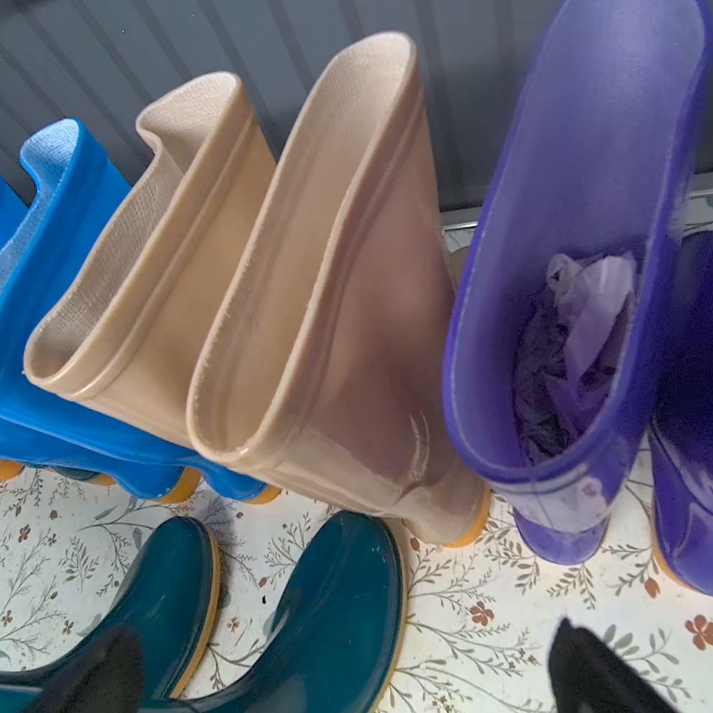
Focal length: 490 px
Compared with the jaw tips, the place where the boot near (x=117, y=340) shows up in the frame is higher.
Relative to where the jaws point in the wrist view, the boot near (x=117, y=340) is 17 millimetres up.
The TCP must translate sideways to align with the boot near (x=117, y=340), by 92 millimetres left.
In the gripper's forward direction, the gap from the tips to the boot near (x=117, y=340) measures 109 millimetres.
